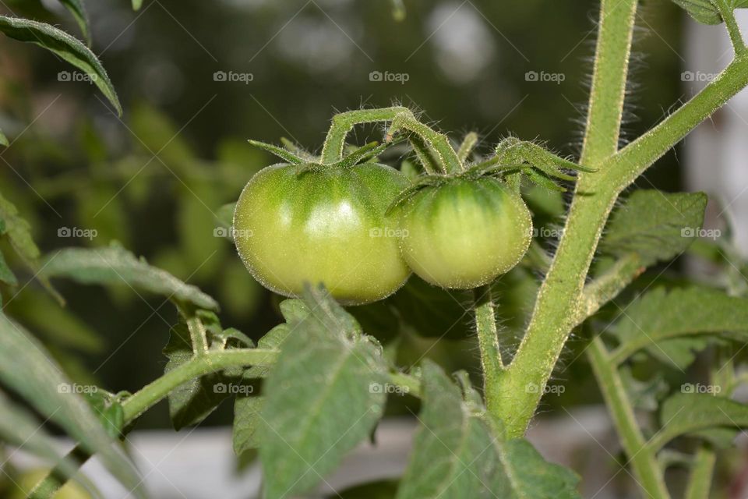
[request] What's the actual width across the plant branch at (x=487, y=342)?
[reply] 0.6 centimeters.
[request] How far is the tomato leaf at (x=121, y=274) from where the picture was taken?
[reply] 28.2 centimeters.
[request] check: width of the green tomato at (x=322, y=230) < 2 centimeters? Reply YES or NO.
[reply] NO.
